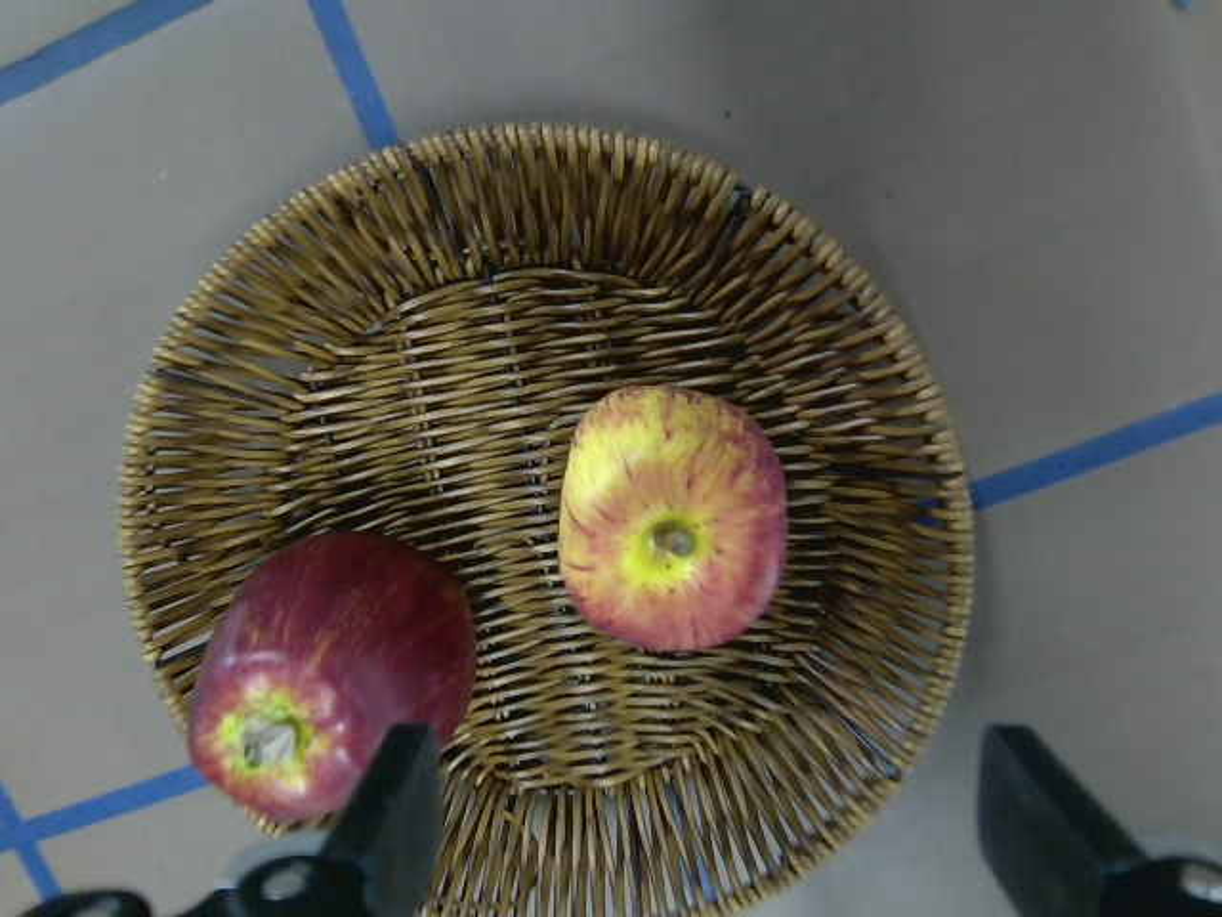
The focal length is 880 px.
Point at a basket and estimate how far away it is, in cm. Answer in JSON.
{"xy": [388, 362], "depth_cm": 27.8}
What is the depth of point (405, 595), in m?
0.244
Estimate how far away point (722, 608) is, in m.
0.225
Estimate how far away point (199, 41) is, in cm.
26.5
